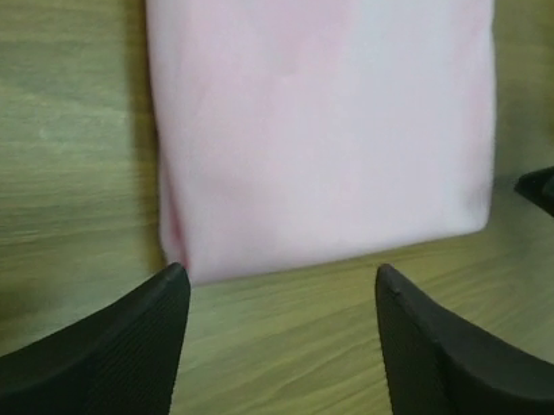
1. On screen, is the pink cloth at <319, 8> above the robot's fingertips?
Yes.
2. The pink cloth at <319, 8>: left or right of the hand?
Right.
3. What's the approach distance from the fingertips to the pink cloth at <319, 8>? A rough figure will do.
0.16 metres forward.
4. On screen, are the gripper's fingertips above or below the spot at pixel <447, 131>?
Below.
